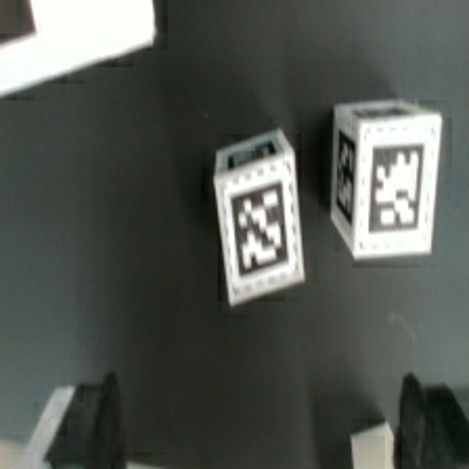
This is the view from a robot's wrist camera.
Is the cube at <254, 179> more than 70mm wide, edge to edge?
no
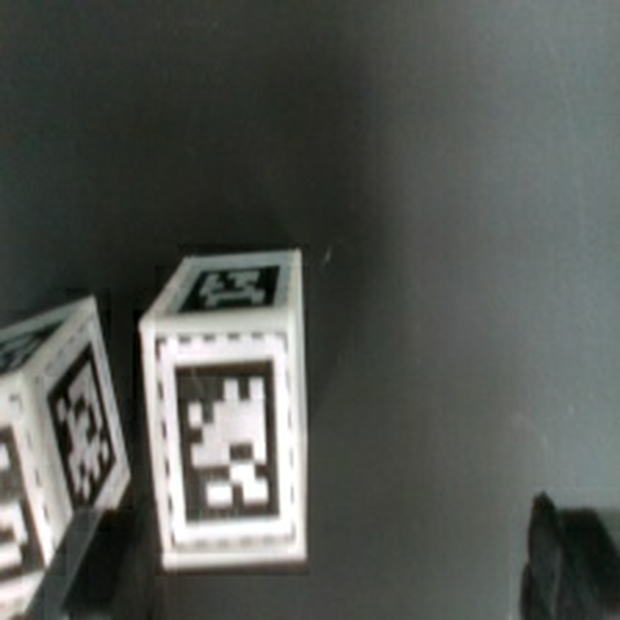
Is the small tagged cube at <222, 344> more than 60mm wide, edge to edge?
no
